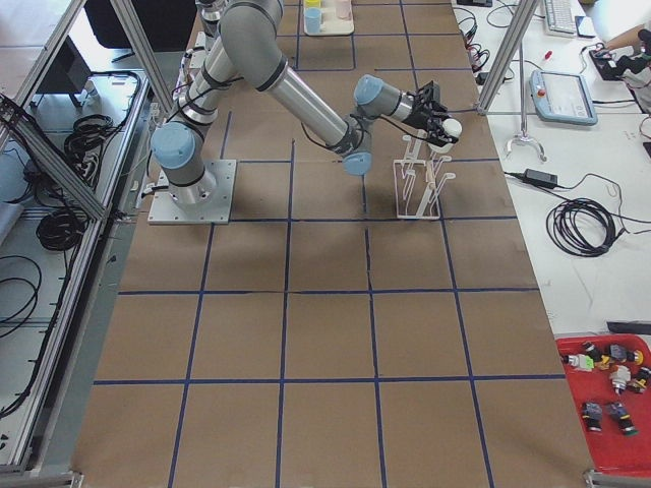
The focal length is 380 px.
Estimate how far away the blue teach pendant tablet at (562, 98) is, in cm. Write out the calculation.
Real size ≈ 23.2 cm
Edges: (532, 95), (591, 100)
Apparent size = √((591 − 532)² + (100 − 95)²) = 59 px
Depth = focal length × real size ÷ apparent size = 380 × 23.2 ÷ 59 = 149.4 cm
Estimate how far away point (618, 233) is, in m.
1.208
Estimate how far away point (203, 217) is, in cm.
117.9
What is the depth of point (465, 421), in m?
0.895
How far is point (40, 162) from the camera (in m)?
1.583
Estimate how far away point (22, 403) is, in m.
1.530
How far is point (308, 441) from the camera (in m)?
0.878
